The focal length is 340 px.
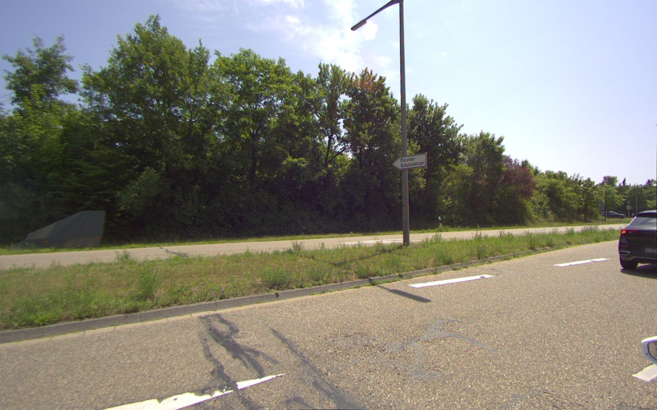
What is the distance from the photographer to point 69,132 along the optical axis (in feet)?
65.6

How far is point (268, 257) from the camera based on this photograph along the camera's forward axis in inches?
338

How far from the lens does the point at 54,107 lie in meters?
17.7

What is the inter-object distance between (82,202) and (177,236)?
5130 millimetres

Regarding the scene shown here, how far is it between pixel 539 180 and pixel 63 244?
55672mm

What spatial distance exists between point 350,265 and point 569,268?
17.8 feet

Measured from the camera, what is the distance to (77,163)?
1899cm

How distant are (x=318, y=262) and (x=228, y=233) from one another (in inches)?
594

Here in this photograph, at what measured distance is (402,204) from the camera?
33.5 metres

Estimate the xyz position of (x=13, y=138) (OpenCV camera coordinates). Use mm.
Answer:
(-16618, -3463, 17653)

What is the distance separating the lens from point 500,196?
39.5m

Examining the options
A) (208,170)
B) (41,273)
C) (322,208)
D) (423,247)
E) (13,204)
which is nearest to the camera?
(41,273)

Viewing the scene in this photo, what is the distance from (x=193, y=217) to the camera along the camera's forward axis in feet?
69.2

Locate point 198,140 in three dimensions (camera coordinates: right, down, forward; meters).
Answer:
(-8.78, -4.28, 22.36)

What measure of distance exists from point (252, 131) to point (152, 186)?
876cm

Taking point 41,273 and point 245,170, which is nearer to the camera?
point 41,273

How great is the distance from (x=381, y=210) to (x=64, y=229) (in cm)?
2142

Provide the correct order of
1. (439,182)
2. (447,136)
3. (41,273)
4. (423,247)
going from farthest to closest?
(439,182)
(447,136)
(423,247)
(41,273)

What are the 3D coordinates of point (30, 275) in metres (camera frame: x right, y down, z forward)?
(-5.57, 1.21, 6.24)

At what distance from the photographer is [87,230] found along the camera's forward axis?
1445cm

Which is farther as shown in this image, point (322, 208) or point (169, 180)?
point (322, 208)

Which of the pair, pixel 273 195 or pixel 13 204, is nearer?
pixel 13 204

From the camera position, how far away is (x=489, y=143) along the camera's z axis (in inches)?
1514
